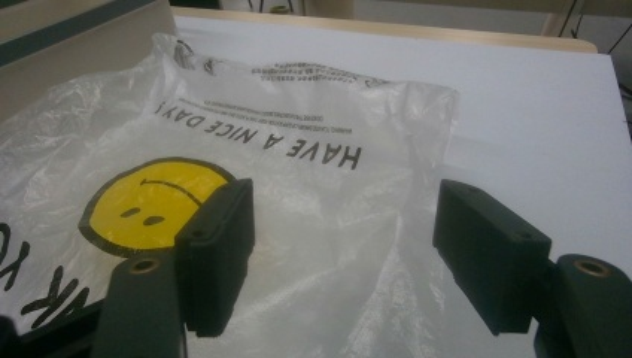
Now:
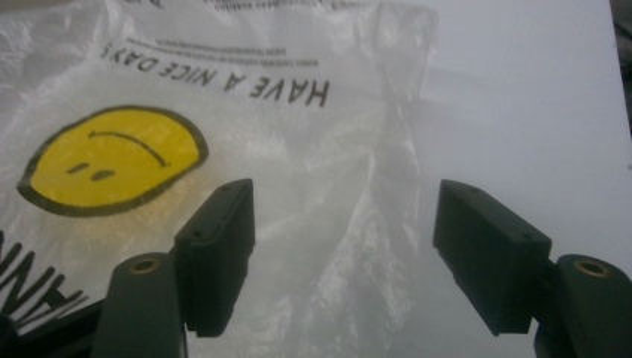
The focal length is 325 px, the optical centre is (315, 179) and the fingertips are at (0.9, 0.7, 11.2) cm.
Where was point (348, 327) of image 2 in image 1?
out of view
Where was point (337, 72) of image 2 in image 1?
[369, 140]
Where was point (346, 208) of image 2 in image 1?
[376, 264]
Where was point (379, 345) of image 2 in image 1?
out of view
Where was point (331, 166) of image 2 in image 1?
[362, 224]
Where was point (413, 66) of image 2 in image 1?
[437, 137]
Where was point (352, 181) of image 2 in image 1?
[381, 239]
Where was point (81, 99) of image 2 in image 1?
[135, 149]
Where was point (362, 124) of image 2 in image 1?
[391, 188]
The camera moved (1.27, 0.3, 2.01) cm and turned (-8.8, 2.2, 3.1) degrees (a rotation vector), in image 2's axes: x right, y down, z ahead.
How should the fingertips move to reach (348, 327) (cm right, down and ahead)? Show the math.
In image 1: out of view, so can't triangulate
Estimated depth ≈ 14.0 cm
Right of the camera = (x - centre x) × depth / focal length = (348 - 315) × 14.0 / 325 = 1.4 cm
Down from the camera = (y - centre y) × depth / focal length = (327 - 179) × 14.0 / 325 = 6.4 cm
Offset = (right, down, depth) - fingertips = (1.4, 6.4, 14.0) - (0.9, 0.7, 11.2) = (0.5, 5.7, 2.8) cm
Would the fingertips close on that exact spot? no
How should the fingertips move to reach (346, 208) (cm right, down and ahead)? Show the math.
In image 1: (376, 264)
Lens distortion: small
With the camera's turn undone = (376, 264) rotated by (8.8, -2.2, -3.1) degrees = (365, 209)
Disparity in x = 365 - 346 = 19 px
Pixels from centre = 365 - 315 = 50 px
Depth = (focal length × move right - pixels from centre × move ahead) / disparity = (325 × 1.27 - 50 × 2.01) / 19 = (412.75 - 100.5) / 19 = 312.25 / 19 = 16.4 cm
Right of the camera = (x - centre x) × depth / focal length = (346 - 315) × 16.4 / 325 = 1.6 cm
Down from the camera = (y - centre y) × depth / focal length = (208 - 179) × 16.4 / 325 = 1.5 cm
Offset = (right, down, depth) - fingertips = (1.6, 1.5, 16.4) - (0.9, 0.7, 11.2) = (0.7, 0.8, 5.2) cm
Would the fingertips close on that exact spot? no
